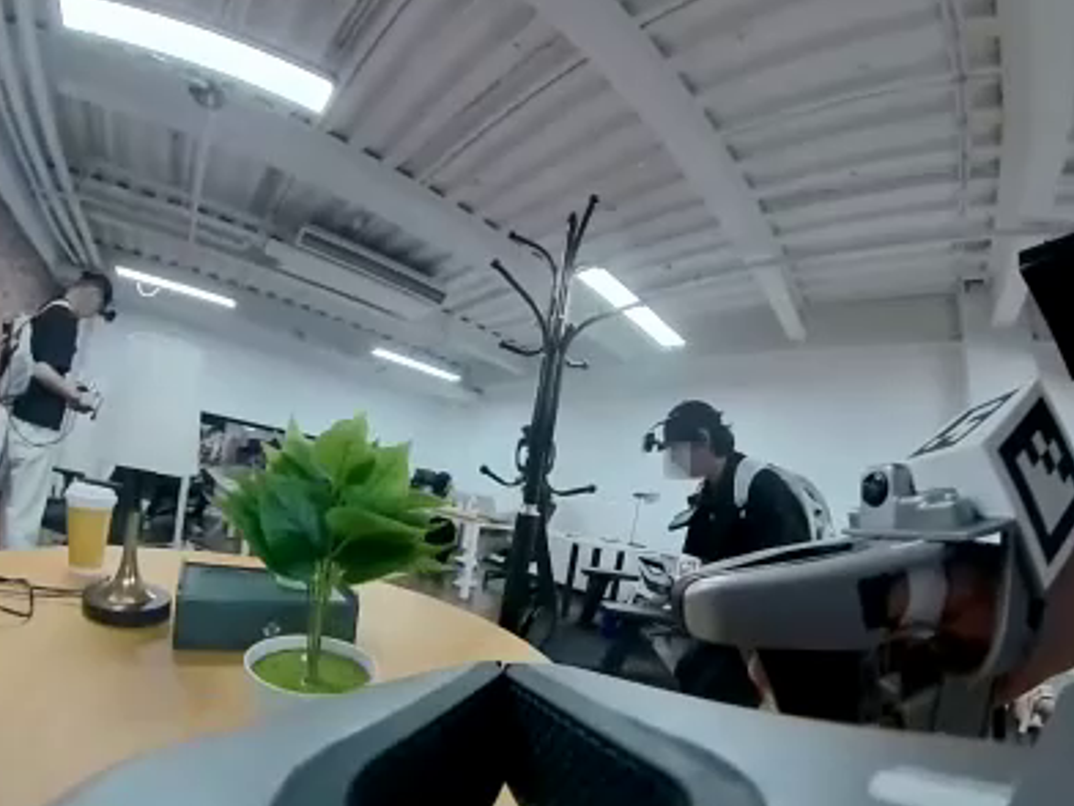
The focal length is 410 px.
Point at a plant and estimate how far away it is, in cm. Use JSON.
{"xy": [324, 508], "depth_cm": 28.1}
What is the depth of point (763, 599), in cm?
13.4
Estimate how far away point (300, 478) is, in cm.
28.1
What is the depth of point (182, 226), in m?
2.726
